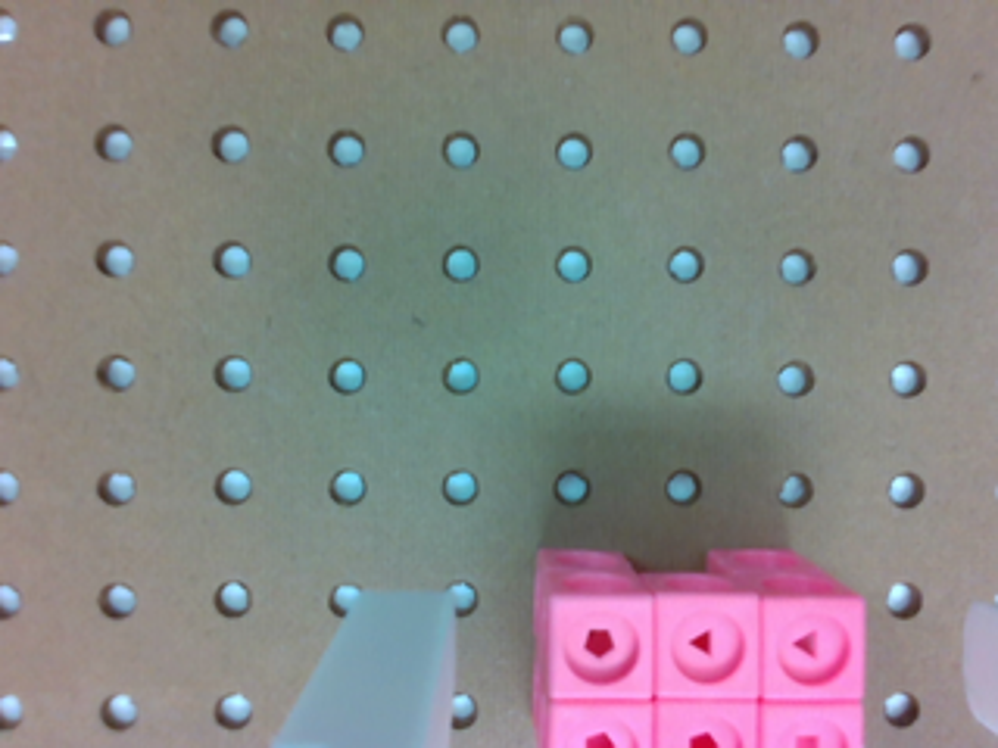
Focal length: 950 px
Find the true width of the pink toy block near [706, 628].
~0.7 inches

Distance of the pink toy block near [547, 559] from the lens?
~8.1 inches

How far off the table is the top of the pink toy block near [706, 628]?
~1.6 inches

